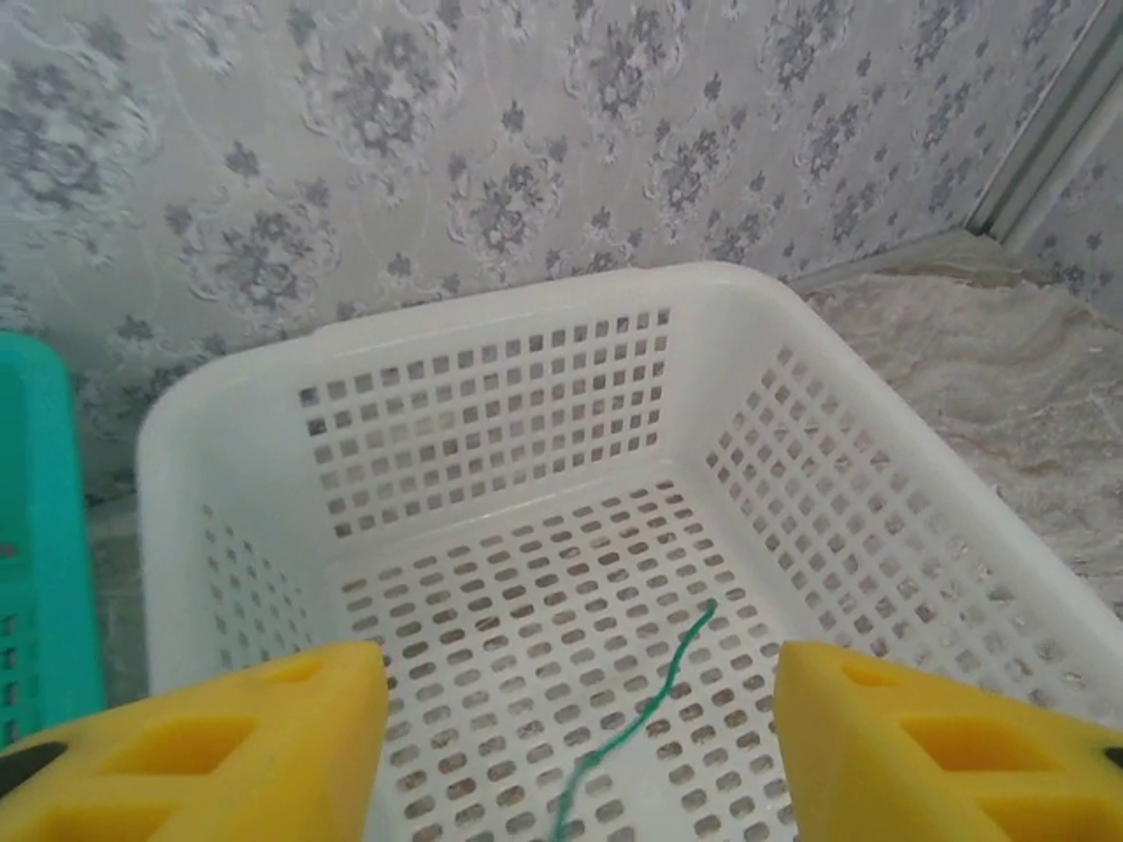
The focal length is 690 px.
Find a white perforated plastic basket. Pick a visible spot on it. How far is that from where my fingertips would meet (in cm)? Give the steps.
Where the fingertips would meet: pixel (579, 681), depth ≈ 9.3 cm
White perforated plastic basket: pixel (493, 414), depth ≈ 30.2 cm
Ahead = object depth − fingertip depth = 30.2 − 9.3 = 20.9 cm
Right of the fingertips ≈ -3.5 cm
Down from the fingertips ≈ -3.8 cm
Straight-line distance = √(ahead² + right² + down²) = √(20.9² + (-3.5)² + (-3.8)²) = 21.5 cm
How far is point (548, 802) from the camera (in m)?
0.25
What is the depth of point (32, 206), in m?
0.23
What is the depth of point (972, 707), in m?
0.07
